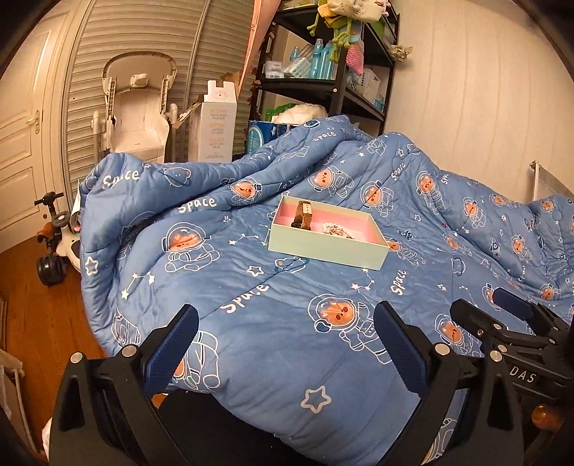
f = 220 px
### As seen in the photo, which lies farther from the camera: the surface at [395, 96] or the surface at [236, 186]?
The surface at [395, 96]

### Looking at this photo, what's the depth of the surface at [246, 196]?
456 millimeters

### I need the actual distance from the surface at [246, 196] to the surface at [251, 228], not the on-screen one.
95 millimeters

### What's the range from the camera to the surface at [251, 228]?
398 millimeters

### Report the depth value at the surface at [334, 293].
293 millimeters

### Which object lies further away from the lens, the surface at [424, 313] or the surface at [185, 322]?
The surface at [424, 313]

